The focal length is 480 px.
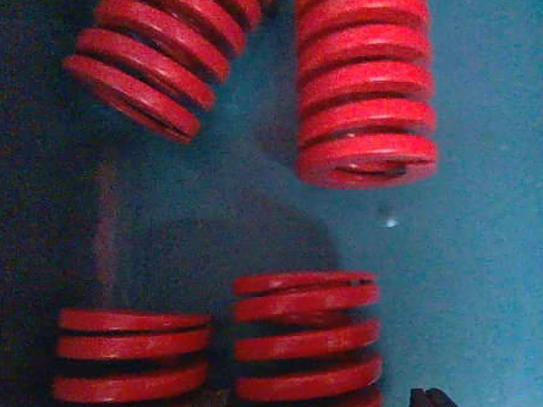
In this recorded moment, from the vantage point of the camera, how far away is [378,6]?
0.300 feet

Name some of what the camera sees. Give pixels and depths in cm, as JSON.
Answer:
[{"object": "red coil spring", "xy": [306, 350], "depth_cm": 8.3}, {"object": "teal plastic bin", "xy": [530, 188], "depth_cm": 11.1}]

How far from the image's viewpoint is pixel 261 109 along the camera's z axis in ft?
0.393

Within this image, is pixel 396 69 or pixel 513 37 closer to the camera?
pixel 396 69

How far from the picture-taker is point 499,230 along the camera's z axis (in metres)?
0.110

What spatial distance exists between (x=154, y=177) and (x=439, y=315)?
7.5 cm

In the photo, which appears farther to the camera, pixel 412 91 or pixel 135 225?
pixel 135 225

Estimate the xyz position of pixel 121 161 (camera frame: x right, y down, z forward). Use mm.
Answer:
(-35, -10, 118)

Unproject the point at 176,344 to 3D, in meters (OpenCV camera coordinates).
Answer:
(-0.017, 0.026, 0.088)

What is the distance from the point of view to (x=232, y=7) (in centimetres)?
10.5

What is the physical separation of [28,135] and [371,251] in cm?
7.6

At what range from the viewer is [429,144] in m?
0.090

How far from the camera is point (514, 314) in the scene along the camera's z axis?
0.347 ft

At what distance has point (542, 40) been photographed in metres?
0.117

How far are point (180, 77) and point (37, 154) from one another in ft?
0.105

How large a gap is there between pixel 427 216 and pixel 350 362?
0.043 metres

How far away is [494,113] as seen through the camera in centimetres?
11.5
